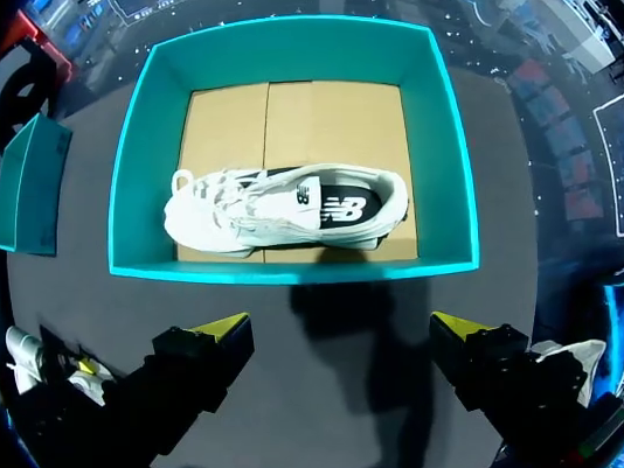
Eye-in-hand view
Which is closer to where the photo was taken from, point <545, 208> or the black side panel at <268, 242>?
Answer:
the black side panel at <268, 242>
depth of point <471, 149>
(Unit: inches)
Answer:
13.3 in
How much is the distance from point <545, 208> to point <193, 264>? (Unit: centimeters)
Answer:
177.1 cm
